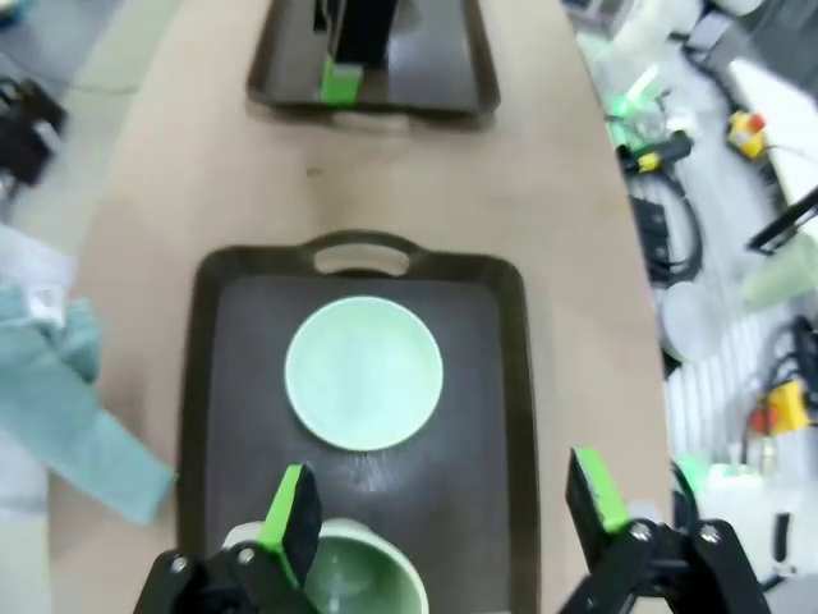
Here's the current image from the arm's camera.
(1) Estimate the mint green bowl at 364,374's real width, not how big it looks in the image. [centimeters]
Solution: 11.4 centimeters
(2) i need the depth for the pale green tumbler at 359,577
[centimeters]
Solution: 32.6 centimeters
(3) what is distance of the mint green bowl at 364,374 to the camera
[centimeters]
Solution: 33.6 centimeters
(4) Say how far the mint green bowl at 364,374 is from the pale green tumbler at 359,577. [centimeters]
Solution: 16.5 centimeters
